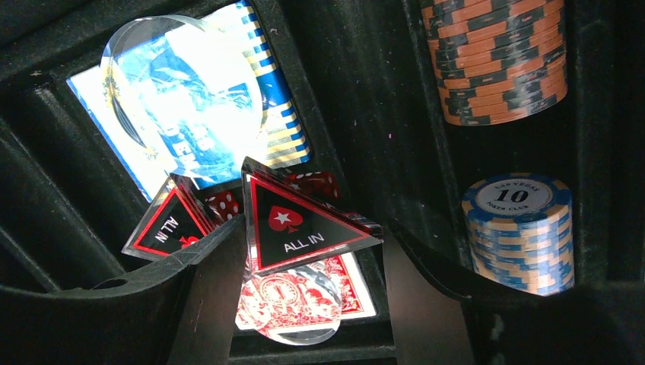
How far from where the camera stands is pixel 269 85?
127mm

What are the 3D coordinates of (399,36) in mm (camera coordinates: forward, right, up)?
(125, 27, 55)

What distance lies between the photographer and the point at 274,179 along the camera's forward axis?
0.130 meters

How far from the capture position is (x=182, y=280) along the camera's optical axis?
0.265 feet

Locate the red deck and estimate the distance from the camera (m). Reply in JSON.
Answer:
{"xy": [350, 285], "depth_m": 0.176}

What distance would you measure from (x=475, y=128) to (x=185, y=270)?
0.124 m

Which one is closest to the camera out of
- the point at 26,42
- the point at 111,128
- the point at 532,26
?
the point at 532,26

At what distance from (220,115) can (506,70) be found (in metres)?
0.103

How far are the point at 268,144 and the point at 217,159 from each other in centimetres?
2.4

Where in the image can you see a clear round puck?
(182, 84)

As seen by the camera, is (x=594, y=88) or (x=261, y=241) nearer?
(x=594, y=88)

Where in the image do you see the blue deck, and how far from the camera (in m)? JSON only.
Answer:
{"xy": [278, 129], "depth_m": 0.135}

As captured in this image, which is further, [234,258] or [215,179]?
[215,179]

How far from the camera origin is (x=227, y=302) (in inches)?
4.48

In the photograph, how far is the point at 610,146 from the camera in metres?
0.112

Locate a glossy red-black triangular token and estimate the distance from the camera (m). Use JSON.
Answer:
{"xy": [297, 224], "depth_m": 0.139}

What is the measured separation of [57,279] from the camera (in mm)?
205

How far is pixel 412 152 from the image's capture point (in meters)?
0.151

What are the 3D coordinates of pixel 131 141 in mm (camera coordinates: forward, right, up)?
(146, -88, 17)

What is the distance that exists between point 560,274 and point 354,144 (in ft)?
0.325

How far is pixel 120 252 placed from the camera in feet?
0.648
